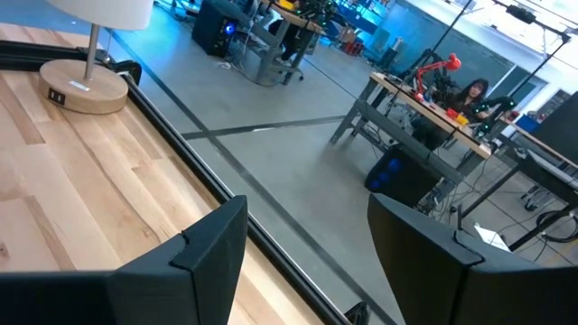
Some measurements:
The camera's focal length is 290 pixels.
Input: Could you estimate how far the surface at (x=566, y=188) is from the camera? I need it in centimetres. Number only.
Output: 250.8
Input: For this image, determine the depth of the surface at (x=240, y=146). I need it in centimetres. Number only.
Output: 233.7
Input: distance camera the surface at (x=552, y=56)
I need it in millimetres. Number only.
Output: 2603
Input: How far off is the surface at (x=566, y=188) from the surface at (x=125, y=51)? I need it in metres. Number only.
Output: 4.075
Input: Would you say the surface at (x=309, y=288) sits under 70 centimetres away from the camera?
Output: yes
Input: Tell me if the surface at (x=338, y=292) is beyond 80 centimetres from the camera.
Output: yes
